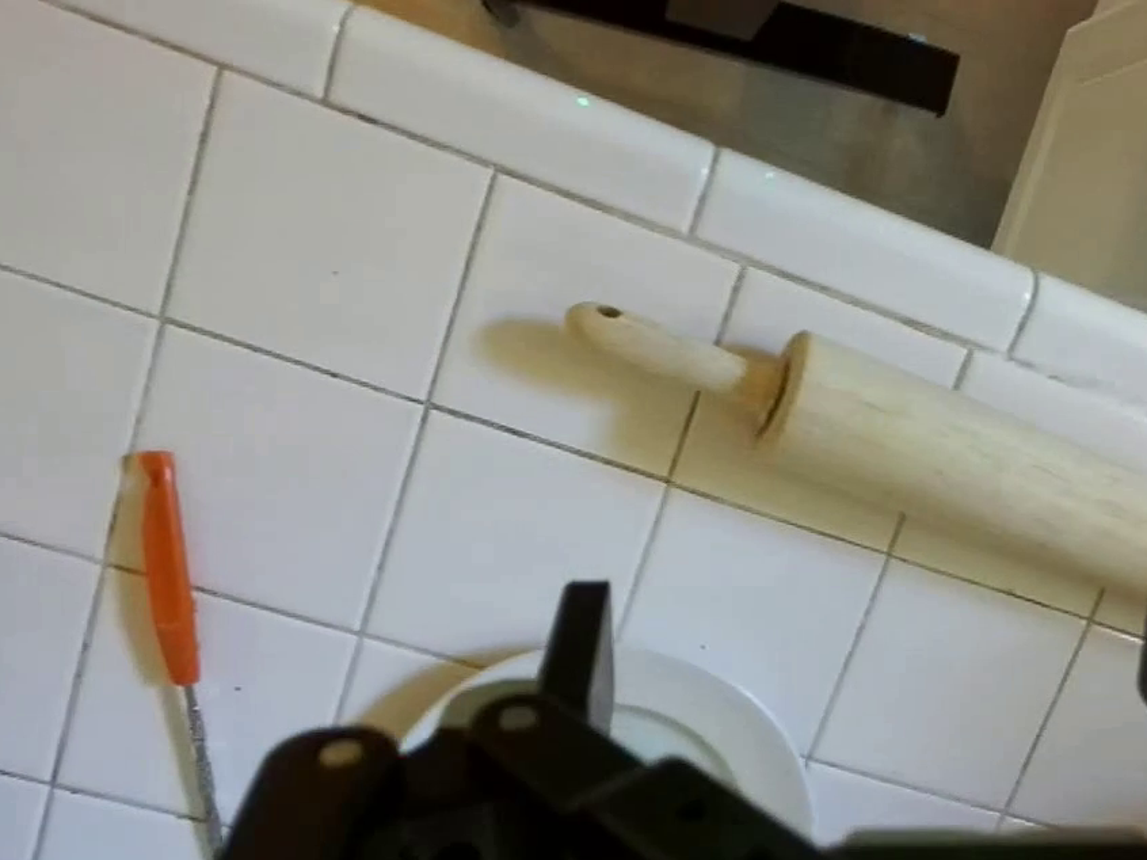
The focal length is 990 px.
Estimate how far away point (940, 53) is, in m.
1.289
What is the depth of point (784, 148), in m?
1.307
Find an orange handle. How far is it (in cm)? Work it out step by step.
Position in the image: (162, 526)
Opposite edges: (150, 452), (183, 685)
Span in pixels = sqrt((183 - 150)^2 + (685 - 452)^2) = 235 px
Physical span: about 10.5 cm
Depth = focal length * physical span / span in pixels = 990 * 10.5 / 235 = 44.2 cm
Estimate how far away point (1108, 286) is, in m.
0.986
